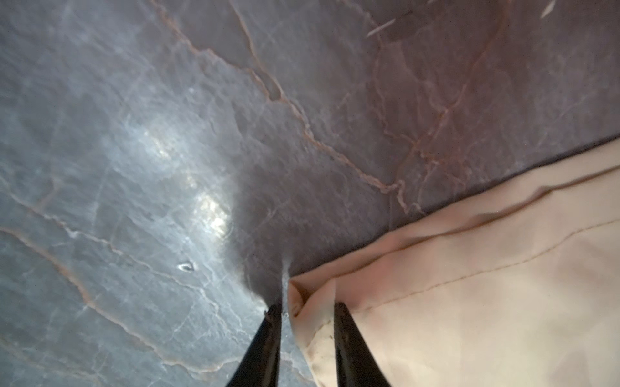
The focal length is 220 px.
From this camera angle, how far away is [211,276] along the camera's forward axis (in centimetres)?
9.0

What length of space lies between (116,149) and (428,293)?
0.134 meters

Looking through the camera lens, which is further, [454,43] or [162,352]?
[162,352]

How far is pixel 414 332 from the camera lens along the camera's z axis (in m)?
0.106

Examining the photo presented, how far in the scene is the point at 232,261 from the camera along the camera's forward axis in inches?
3.49

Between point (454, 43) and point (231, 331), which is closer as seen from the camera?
point (454, 43)

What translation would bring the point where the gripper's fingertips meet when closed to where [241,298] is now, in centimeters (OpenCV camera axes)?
(-2.8, -0.8, 0.1)

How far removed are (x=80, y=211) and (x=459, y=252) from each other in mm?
149

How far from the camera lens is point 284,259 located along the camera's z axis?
3.58 inches

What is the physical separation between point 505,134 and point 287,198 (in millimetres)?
87

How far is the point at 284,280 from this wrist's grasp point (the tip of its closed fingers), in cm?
1.8

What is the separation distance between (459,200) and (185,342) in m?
0.134

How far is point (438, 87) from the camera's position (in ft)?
0.250

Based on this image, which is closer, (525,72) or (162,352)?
(525,72)

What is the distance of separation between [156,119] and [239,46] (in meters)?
0.035

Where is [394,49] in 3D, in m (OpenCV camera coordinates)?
(0.028, -0.044, 0.071)

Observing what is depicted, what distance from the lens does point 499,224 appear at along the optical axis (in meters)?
0.095

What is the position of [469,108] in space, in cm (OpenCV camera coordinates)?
(5.9, -2.9, 7.9)

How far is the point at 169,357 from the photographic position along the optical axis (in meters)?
0.101

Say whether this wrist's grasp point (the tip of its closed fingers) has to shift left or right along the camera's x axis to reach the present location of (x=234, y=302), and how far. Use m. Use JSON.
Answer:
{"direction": "left", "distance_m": 0.031}

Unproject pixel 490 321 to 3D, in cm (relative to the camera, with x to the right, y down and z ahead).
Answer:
(9.3, 6.1, 11.0)

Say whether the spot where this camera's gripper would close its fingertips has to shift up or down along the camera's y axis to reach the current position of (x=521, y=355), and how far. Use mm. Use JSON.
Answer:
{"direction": "down", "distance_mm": 33}

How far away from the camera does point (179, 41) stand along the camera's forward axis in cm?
6.5

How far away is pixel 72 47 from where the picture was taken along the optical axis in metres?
0.062

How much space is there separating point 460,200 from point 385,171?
0.120 ft
